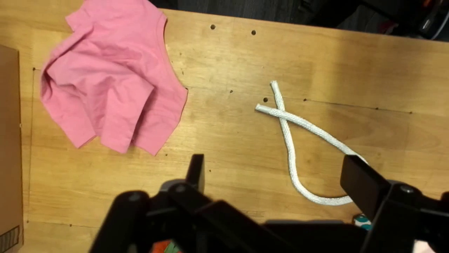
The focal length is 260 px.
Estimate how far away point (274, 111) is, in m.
0.497
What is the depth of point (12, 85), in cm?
49.0
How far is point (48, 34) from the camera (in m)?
0.505
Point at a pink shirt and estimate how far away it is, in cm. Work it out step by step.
Pixel: (114, 93)
Edge pixels: (42, 70), (177, 79)
Span in the image = √((177 − 42)² + (79 − 70)²) = 135 px
Real span ≈ 24.6 cm
Depth = focal length × real span ÷ span in the image = 260 × 24.6 ÷ 135 = 47.4 cm
